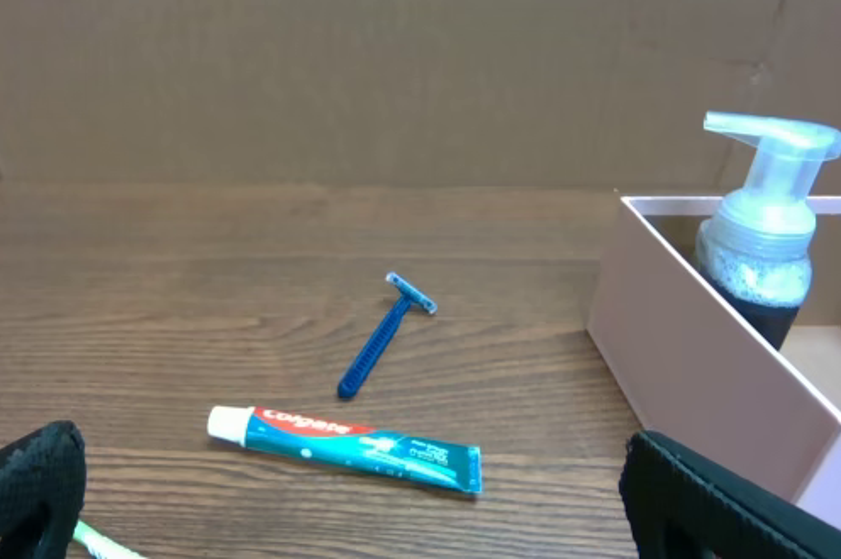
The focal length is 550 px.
If this photo were printed on thin paper and viewed through the back against a light, would the bottle located at (753,239) appear to the left or right of the tube? -> left
Would light from a torch held at the bottle located at (753,239) have to travel right or left across the picture to reach the tube? -> left
With y pointing up, when moving the mouse from the tube to the bottle located at (753,239), is the vertical offset positive or negative? -> positive
